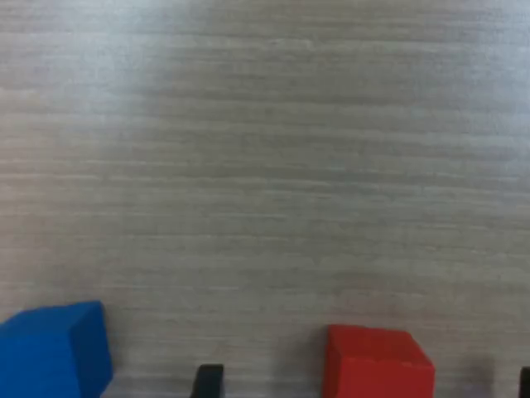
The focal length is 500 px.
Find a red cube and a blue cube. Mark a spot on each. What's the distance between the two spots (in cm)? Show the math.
Red cube: pixel (378, 362), depth ≈ 13.3 cm
Blue cube: pixel (54, 351), depth ≈ 13.2 cm
Difference in the image plane ≈ 8.4 cm
Depth difference = 13.3 − 13.2 = 0.1 cm
Distance = √(difference in the image plane² + depth difference²) = √(8.4² + 0.1²) = 8.4 cm
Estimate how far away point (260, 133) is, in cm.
15.4
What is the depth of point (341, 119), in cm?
15.4
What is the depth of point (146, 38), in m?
0.152
